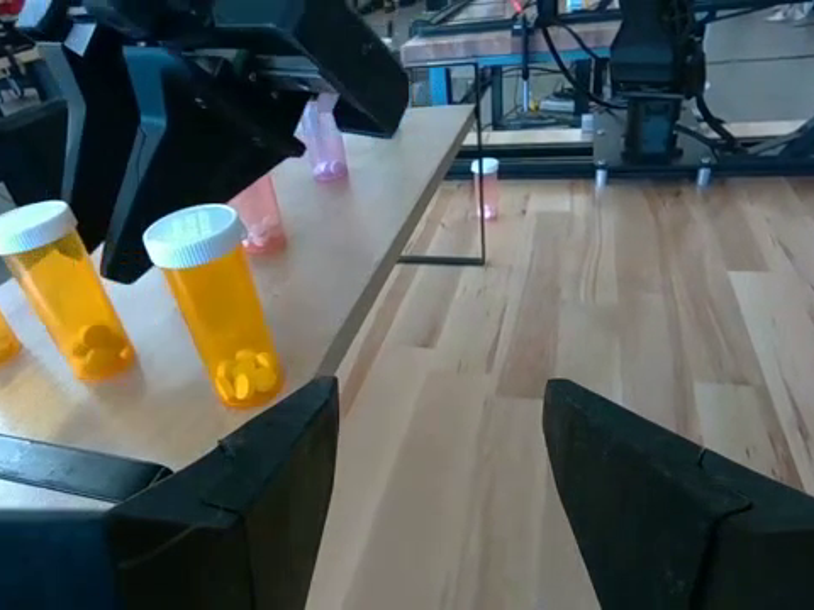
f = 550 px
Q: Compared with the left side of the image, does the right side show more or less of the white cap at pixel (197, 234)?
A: less
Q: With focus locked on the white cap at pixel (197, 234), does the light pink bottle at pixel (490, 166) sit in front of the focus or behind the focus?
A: behind the focus
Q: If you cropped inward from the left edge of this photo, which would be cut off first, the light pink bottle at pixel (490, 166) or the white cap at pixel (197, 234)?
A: the white cap
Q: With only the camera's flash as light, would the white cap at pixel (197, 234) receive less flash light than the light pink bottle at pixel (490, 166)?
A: no
